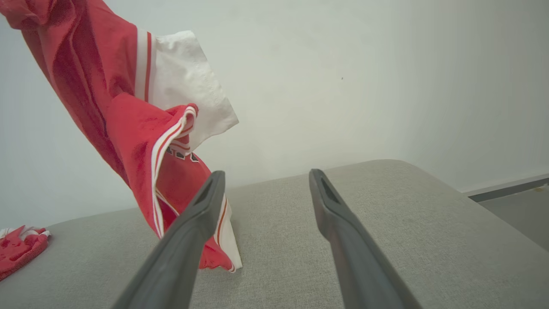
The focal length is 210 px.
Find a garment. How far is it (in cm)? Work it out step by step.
Location: (132, 80)
Opposite edges: (75, 123), (196, 40)
Size in the image = √((196 - 75)² + (123 - 40)²) = 147 px
True size ≈ 15.1 cm
Distance from the camera = focal length × true size / size in the image = 210 × 15.1 / 147 = 21.6 cm
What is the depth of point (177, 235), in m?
0.072
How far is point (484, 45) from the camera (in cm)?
55.8
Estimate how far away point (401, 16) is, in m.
0.531
